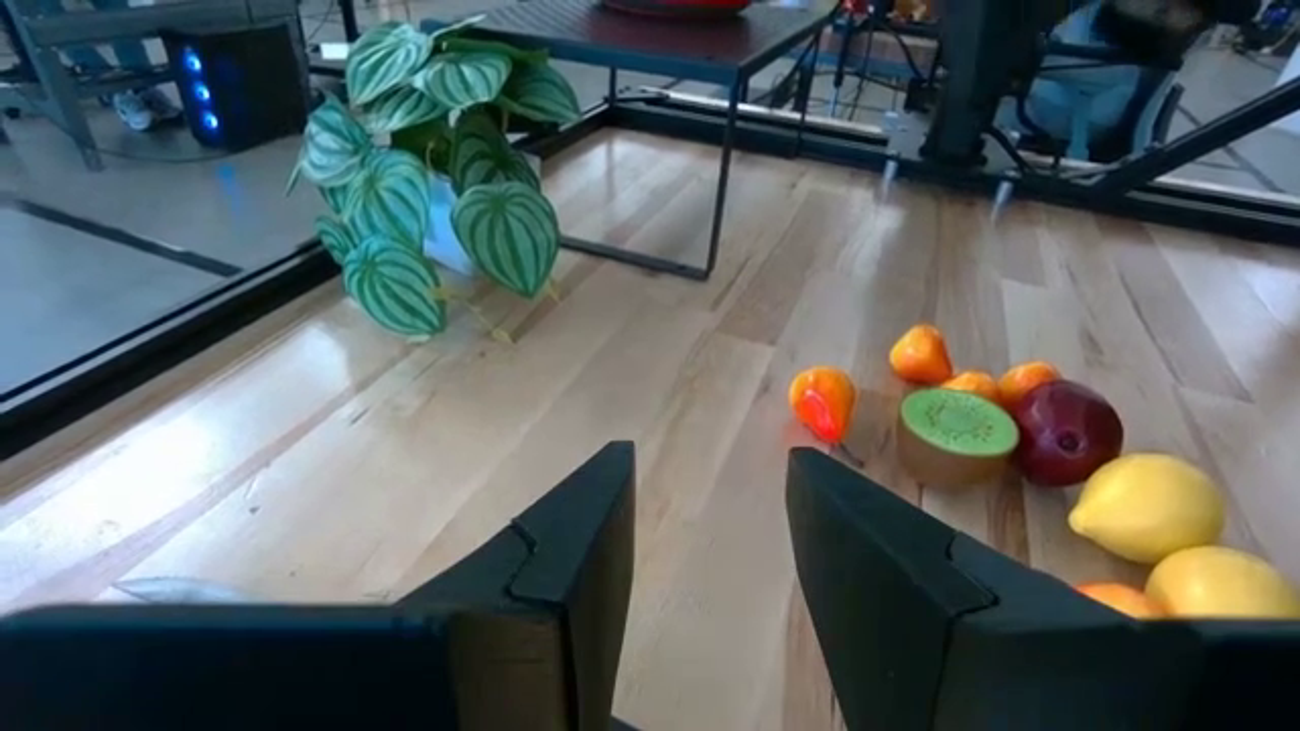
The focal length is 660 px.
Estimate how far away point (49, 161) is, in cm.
277.7
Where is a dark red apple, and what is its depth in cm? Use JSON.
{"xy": [1067, 419], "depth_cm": 28.6}
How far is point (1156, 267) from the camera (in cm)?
53.5
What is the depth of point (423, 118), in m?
0.354
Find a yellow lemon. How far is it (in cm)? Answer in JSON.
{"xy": [1148, 508], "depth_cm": 25.3}
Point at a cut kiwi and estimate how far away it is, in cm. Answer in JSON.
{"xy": [959, 435], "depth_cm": 28.2}
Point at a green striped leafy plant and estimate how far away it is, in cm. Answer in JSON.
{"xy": [443, 84], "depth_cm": 35.6}
